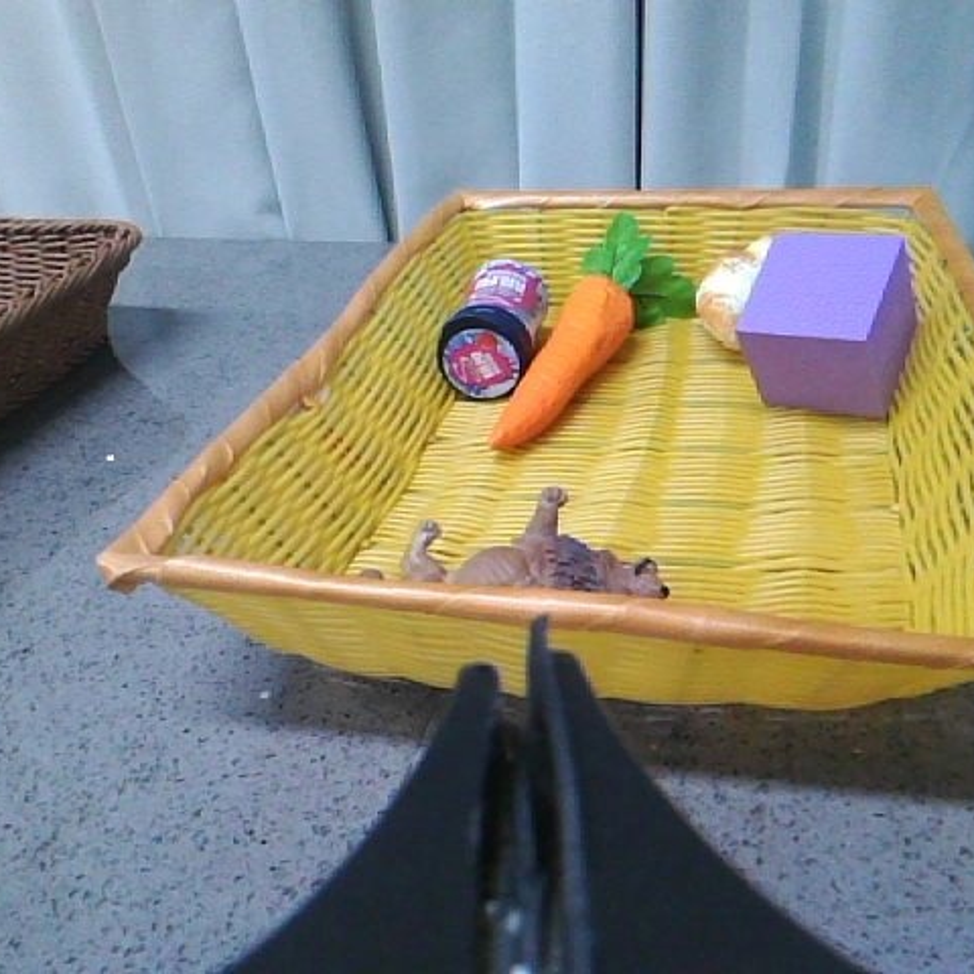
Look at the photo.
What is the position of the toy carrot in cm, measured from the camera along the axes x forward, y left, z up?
(55.1, -6.9, 9.6)
